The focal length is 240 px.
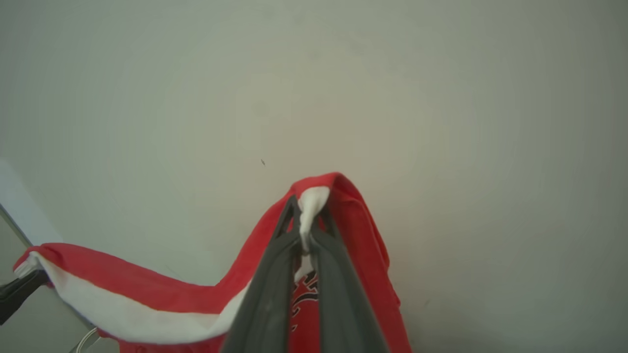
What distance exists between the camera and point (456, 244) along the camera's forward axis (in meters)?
0.249

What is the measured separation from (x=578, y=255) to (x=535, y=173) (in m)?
0.101

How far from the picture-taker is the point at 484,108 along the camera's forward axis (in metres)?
0.191

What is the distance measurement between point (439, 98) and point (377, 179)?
0.089 metres

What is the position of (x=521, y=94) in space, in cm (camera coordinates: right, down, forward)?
(15.9, -6.2, 18.0)

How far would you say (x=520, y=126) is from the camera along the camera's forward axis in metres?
0.189

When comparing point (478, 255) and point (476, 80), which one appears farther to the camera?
point (478, 255)

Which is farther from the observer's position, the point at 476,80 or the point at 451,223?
the point at 451,223

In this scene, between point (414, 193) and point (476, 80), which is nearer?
point (476, 80)

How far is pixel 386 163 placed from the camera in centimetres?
23.0

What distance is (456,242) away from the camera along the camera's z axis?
248 mm

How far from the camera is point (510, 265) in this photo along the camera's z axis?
9.40 inches

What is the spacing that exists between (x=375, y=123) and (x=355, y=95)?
0.030 m

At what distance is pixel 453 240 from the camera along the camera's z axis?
24.9 centimetres

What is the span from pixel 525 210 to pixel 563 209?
0.030 m

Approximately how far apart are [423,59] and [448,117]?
2.10 inches

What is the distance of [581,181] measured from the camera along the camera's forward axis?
0.192m

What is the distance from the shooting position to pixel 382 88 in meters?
0.206

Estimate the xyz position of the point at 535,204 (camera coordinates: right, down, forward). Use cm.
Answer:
(19.7, 2.5, 20.9)

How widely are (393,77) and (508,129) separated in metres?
0.101

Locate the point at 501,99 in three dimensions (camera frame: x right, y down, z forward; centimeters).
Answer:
(14.7, -6.0, 18.5)
